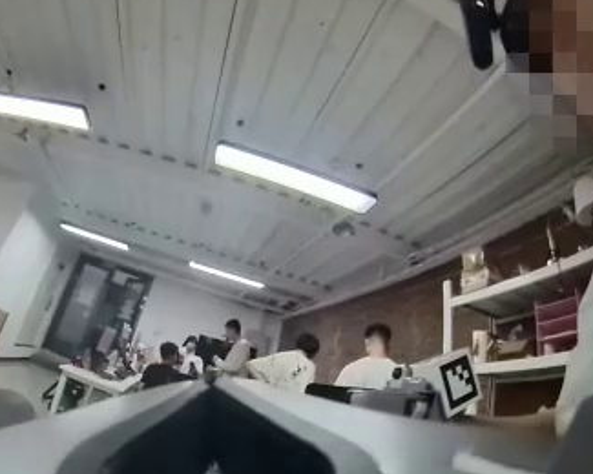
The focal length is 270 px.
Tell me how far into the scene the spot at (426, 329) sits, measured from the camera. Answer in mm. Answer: Maybe 2874 mm.
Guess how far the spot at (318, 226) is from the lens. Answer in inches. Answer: It's about 118.0 in away.
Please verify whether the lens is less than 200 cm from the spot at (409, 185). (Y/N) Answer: N
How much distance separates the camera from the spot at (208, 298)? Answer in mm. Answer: It's about 4996 mm away.
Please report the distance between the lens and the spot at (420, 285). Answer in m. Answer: Roughly 3.200 m.
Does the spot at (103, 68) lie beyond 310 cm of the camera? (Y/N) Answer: N
